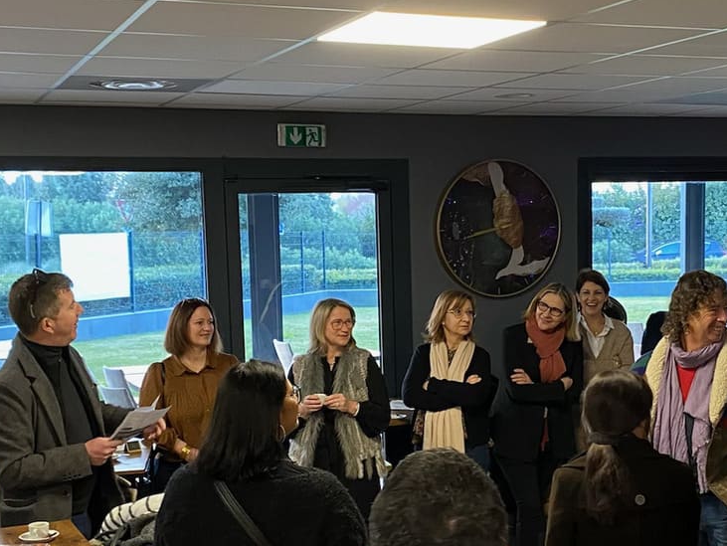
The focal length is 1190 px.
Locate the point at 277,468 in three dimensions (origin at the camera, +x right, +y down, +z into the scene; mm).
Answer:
(-215, 496, 3000)

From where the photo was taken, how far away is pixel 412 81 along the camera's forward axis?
6113mm

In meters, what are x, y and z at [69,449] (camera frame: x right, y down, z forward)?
(-1.04, 0.63, 4.29)

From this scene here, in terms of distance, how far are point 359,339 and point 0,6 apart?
4.41m

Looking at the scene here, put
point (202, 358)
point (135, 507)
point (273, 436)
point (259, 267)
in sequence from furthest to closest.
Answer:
point (259, 267)
point (202, 358)
point (135, 507)
point (273, 436)

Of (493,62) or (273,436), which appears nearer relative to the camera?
(273,436)

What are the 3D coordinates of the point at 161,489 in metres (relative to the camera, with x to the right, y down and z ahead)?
(-0.88, 0.96, 5.26)

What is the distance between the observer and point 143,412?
4.58 m

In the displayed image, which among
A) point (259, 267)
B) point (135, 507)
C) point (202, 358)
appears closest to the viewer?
point (135, 507)

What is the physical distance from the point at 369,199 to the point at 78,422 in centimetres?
384

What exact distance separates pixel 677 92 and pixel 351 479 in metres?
3.10

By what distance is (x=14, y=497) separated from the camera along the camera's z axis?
4396 millimetres

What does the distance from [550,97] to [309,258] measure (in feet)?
6.25

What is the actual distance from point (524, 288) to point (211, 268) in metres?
2.17

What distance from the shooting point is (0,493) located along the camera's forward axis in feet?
14.6

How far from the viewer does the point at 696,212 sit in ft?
29.4

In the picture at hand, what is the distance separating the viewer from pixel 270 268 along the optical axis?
7754 mm

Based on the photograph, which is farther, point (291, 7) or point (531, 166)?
point (531, 166)

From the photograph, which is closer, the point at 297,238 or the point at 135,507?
the point at 135,507

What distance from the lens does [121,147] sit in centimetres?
731

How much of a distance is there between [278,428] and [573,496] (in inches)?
32.2

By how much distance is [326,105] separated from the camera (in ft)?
24.1

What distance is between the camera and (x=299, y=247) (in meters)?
7.80
